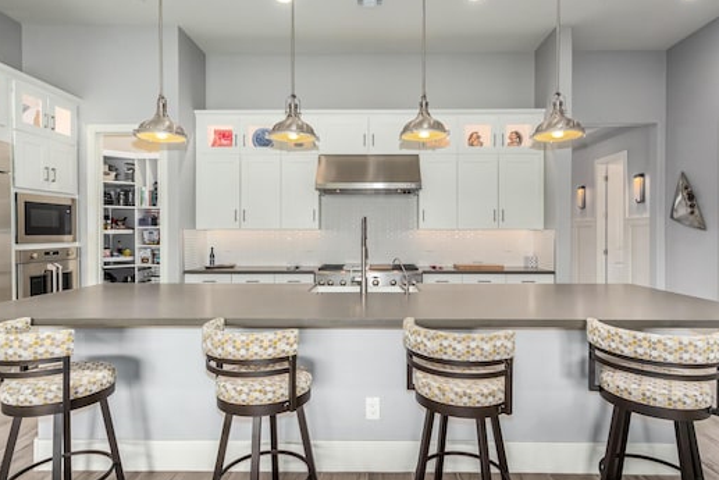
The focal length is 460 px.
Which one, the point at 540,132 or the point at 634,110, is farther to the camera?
the point at 634,110

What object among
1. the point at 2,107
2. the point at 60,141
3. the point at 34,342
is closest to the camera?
the point at 34,342

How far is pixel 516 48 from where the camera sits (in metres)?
5.11

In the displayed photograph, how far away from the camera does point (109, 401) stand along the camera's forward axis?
255cm

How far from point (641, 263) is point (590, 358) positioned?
4.40 m

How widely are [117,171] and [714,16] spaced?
6798 millimetres

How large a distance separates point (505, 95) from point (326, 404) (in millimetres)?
4234

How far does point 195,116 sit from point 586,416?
4.54 m

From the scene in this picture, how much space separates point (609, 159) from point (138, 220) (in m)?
6.54

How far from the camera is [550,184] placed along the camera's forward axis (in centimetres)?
486

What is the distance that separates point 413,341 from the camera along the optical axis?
75.5 inches

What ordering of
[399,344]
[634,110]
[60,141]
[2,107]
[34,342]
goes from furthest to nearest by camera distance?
[634,110] > [60,141] > [2,107] > [399,344] > [34,342]

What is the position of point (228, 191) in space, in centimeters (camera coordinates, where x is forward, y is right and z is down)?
(507, -144, -54)

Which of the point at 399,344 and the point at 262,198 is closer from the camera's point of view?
the point at 399,344

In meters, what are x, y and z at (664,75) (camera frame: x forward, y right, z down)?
(5.24, 3.51, -1.90)

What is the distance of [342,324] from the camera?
2077 mm

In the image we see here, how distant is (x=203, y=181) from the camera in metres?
5.06

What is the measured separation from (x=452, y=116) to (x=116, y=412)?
13.5 feet

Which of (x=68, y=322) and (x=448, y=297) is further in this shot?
(x=448, y=297)

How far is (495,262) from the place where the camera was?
5410mm

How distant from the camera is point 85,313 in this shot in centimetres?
220

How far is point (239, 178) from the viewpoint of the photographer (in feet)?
16.6

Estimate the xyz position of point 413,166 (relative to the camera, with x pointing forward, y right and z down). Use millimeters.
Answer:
(4933, 582, -794)
